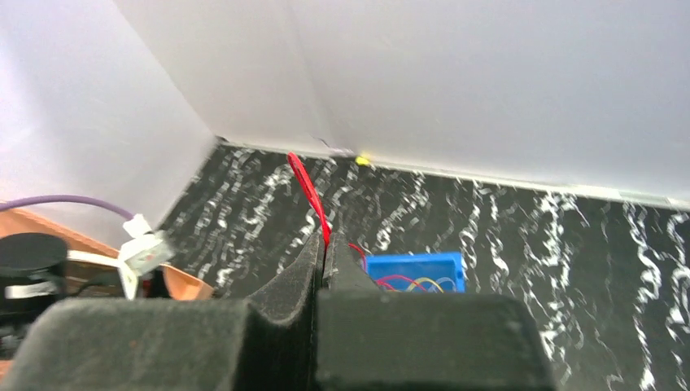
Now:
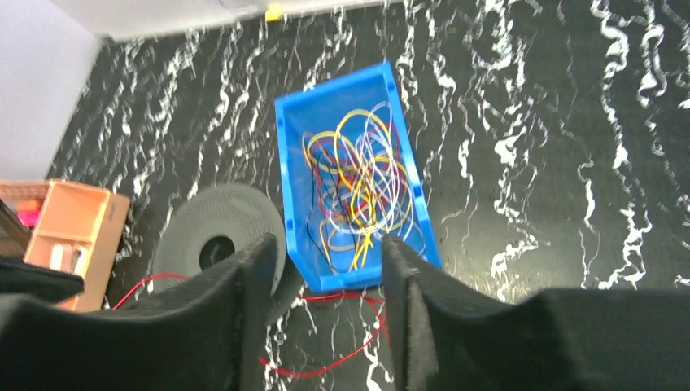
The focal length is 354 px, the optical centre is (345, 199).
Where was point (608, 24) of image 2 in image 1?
[644, 252]
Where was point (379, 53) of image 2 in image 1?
[447, 221]
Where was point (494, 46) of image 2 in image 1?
[544, 244]
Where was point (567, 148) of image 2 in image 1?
[599, 357]
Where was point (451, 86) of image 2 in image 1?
[504, 269]
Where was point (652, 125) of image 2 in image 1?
[678, 359]
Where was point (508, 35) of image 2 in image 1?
[557, 237]
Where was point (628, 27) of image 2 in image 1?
[661, 261]
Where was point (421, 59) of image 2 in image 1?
[481, 237]
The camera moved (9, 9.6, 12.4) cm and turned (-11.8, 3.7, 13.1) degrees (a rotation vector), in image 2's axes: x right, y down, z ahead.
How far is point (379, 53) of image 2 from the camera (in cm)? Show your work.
Same point in image 1: (447, 221)
Lens distortion: small
Corrected for the turn = (447, 221) rotated by (11.8, -3.7, -13.1) degrees = (418, 127)
Parallax in y = 127 - 53 = 74 px
Pixels from centre = 127 - 199 = -72 px
Depth = (focal length * move down - pixels from centre * move ahead) / parallax = (354 * 9.6 - (-72) * 12.4) / 74 = (3398.4 - (-892.8)) / 74 = 4291.2 / 74 = 58.0 cm
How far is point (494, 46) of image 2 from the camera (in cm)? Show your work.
Same point in image 1: (544, 244)
Lens distortion: small
Corrected for the turn = (544, 244) rotated by (11.8, -3.7, -13.1) degrees = (513, 129)
Parallax in y = 129 - 46 = 83 px
Pixels from centre = 129 - 199 = -70 px
Depth = (focal length * move down - pixels from centre * move ahead) / parallax = (354 * 9.6 - (-70) * 12.4) / 83 = (3398.4 - (-868)) / 83 = 4266.4 / 83 = 51.4 cm
